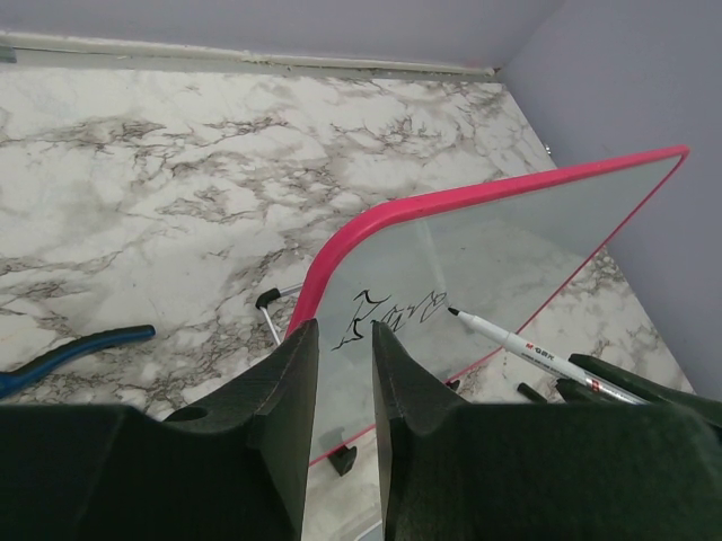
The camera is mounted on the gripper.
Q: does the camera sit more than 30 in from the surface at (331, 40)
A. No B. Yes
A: A
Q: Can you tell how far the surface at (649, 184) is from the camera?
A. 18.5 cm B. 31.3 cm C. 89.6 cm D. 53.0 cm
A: B
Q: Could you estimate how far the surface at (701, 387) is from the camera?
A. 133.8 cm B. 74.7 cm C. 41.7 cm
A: B
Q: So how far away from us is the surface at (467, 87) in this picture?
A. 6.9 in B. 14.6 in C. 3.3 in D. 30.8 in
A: D
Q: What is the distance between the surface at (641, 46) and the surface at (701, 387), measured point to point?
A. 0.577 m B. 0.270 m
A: A
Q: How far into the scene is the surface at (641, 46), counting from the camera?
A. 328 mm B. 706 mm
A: B
